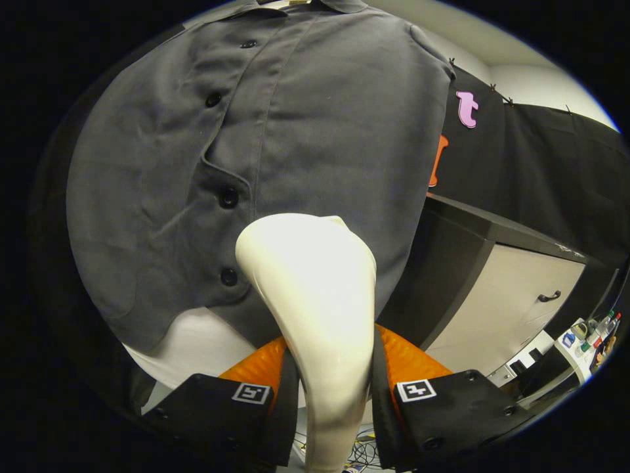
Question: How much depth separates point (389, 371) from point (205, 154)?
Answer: 3.0 in.

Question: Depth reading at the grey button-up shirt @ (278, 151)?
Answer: Its depth is about 6.7 in.

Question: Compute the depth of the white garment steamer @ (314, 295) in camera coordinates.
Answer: 4.2 in.

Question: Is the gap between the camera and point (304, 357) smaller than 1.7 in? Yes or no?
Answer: no

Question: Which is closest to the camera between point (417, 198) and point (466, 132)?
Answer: That's point (417, 198).

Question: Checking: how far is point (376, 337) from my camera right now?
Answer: 4.5 in.

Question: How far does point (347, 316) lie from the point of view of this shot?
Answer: About 4.1 in.

